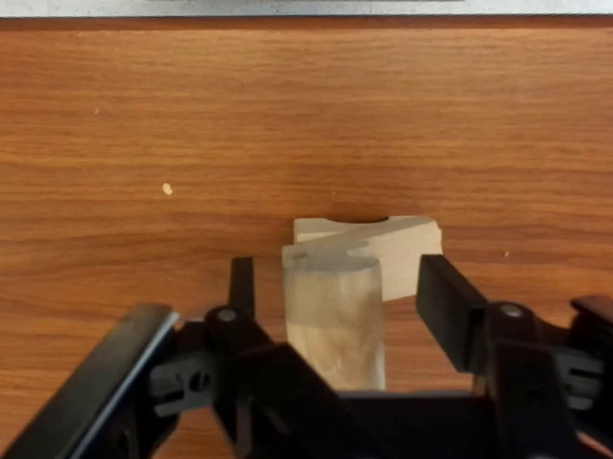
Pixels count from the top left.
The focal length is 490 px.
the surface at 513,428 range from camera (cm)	8.1
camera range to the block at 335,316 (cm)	17.7
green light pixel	no green light visible
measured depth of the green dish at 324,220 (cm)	no green dish visible
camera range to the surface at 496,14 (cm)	22.4
